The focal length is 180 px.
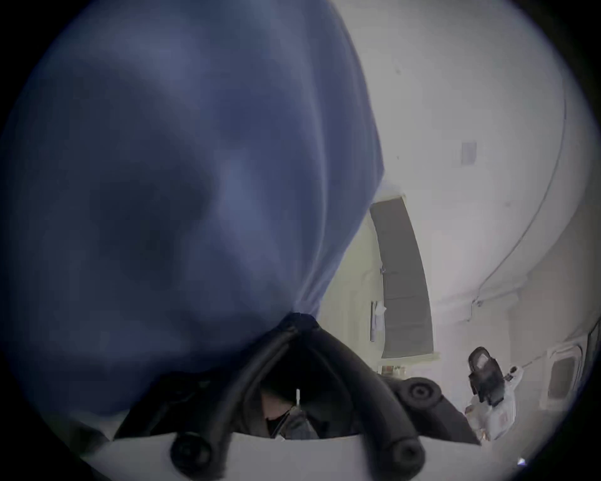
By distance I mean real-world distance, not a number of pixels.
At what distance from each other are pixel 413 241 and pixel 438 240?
1.023 meters

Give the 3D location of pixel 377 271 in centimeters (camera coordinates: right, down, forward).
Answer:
(44.6, 18.0, 96.4)

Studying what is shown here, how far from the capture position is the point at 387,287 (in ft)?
3.049

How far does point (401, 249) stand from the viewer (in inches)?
40.74

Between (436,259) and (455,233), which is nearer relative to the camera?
(455,233)

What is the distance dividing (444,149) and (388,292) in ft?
3.570

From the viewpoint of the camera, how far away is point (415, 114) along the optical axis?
2.520ft

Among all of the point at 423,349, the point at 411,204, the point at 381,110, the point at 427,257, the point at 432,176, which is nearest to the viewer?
the point at 423,349

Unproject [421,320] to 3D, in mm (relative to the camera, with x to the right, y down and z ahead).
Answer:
(646, 428, 742)

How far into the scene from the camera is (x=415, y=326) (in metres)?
0.741

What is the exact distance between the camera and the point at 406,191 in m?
1.263

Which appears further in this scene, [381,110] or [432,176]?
[432,176]

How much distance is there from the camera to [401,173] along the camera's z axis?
1.140 meters

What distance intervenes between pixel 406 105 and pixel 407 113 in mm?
51

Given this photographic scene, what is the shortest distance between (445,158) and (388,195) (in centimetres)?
57.4

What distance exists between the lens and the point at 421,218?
1452 mm

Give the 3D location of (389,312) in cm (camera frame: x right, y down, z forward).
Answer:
(48.3, 39.4, 84.0)

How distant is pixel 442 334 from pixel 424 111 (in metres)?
3.568

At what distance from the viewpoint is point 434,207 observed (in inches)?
51.98

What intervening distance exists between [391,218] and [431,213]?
588 millimetres

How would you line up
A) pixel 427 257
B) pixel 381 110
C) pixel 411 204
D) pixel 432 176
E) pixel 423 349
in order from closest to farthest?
pixel 423 349, pixel 381 110, pixel 432 176, pixel 411 204, pixel 427 257

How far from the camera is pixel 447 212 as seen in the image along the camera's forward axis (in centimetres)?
132.5

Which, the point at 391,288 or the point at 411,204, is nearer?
the point at 391,288
